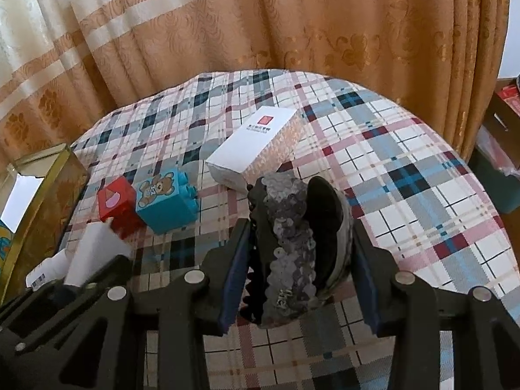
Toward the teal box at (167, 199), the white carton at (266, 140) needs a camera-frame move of 67 millimetres to the left, 42 millimetres down and 31 millimetres back.
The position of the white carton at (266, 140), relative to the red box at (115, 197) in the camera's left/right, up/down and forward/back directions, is 124 millimetres to the right, 45 millimetres up and 21 millimetres forward.
